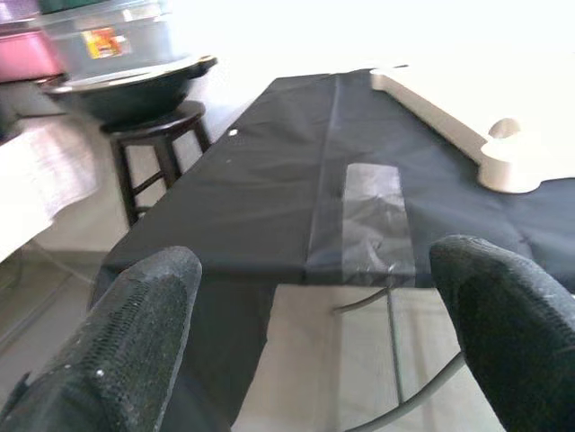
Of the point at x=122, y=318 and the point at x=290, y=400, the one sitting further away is the point at x=290, y=400.
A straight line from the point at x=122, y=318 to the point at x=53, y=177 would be 1030 mm long.
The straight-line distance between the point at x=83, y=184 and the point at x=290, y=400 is 779 mm.
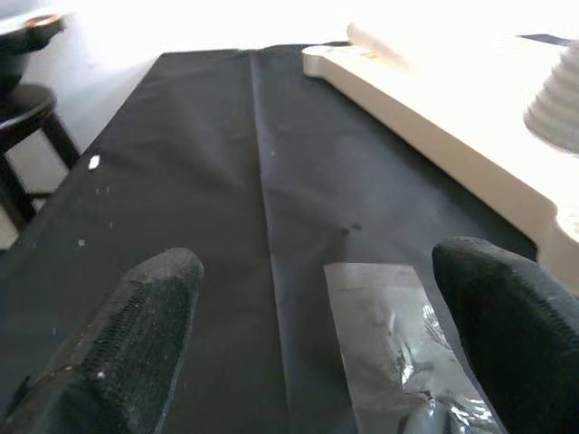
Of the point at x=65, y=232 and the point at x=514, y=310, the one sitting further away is the point at x=65, y=232.
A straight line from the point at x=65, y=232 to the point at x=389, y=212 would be 260 mm long.
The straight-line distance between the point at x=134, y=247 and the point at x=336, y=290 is 155 mm.
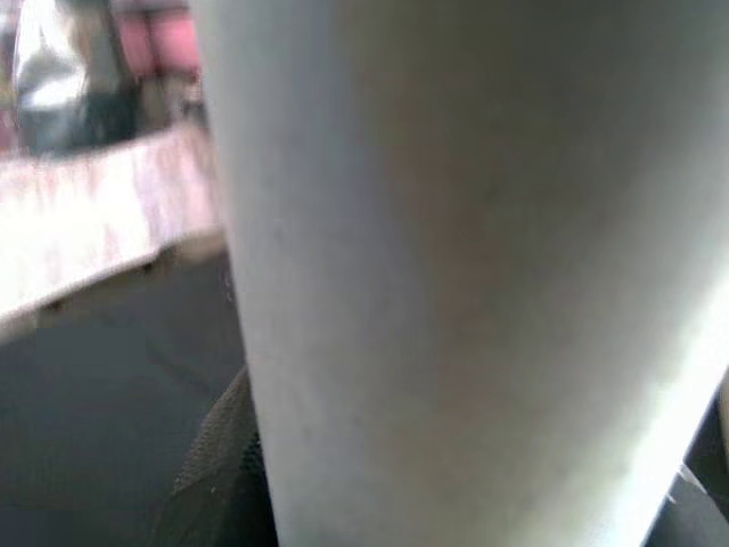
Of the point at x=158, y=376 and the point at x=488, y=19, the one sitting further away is the point at x=158, y=376.
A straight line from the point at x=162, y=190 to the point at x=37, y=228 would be 209 mm long.
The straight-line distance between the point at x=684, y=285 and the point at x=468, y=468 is 30 mm.
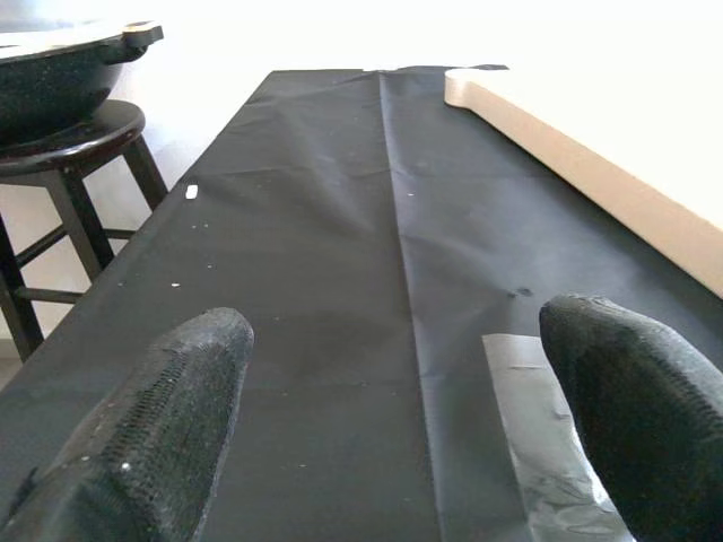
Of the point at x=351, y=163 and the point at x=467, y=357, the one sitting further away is the point at x=351, y=163.
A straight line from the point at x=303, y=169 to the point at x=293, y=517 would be 306 mm long.
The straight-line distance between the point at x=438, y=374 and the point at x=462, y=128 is 342 mm.
